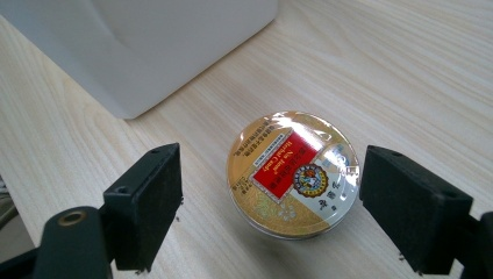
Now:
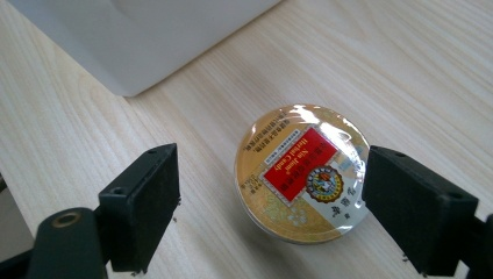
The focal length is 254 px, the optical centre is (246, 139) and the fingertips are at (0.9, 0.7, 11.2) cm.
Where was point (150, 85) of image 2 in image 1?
[148, 108]
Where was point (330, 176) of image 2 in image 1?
[315, 172]
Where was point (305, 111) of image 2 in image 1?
[288, 117]
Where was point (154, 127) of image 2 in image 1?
[152, 145]
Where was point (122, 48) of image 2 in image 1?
[122, 73]
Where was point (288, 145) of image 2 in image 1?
[275, 148]
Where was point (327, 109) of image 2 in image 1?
[308, 114]
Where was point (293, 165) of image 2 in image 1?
[280, 165]
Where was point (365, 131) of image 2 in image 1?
[348, 134]
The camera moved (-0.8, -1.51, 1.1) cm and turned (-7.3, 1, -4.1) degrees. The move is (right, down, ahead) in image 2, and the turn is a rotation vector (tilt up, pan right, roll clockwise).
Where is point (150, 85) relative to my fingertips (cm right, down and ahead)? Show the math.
Same point in image 1: (148, 108)
Lens distortion: small
Without the rotation = (148, 108) rotated by (7.3, -1, 4.1) degrees = (144, 67)
Shift in y = 67 - 85 = -18 px
Pixels from centre = 67 - 139 = -72 px
Depth = (focal length * move down - pixels from centre * move ahead) / shift = (254 * (-1.51) - (-72) * 1.1) / (-18) = (-383.54 - (-79.2)) / (-18) = -304.34 / (-18) = 16.9 cm
Right of the camera = (x - centre x) * depth / focal length = (150 - 246) * 16.9 / 254 = -6.4 cm
Down from the camera = (y - centre y) * depth / focal length = (85 - 139) * 16.9 / 254 = -3.6 cm
From the fingertips = (right, down, depth) - fingertips = (-6.4, -3.6, 16.9) - (0.9, 0.7, 11.2) = (-7.3, -4.3, 5.7) cm
Would closing now pinch that exact spot? no
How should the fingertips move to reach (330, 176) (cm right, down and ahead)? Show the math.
Same point in image 1: (315, 172)
Lens distortion: small
Without the rotation = (315, 172) rotated by (7.3, -1, 4.1) degrees = (308, 144)
Shift in y = 144 - 176 = -32 px
Pixels from centre = 144 - 139 = 5 px
Depth = (focal length * move down - pixels from centre * move ahead) / shift = (254 * (-1.51) - 5 * 1.1) / (-32) = (-383.54 - 5.5) / (-32) = -389.04 / (-32) = 12.2 cm
Right of the camera = (x - centre x) * depth / focal length = (330 - 246) * 12.2 / 254 = 4.0 cm
Down from the camera = (y - centre y) * depth / focal length = (176 - 139) * 12.2 / 254 = 1.8 cm
From the fingertips = (right, down, depth) - fingertips = (4.0, 1.8, 12.2) - (0.9, 0.7, 11.2) = (3.1, 1.1, 1.0) cm
Would closing now pinch that exact spot? maybe
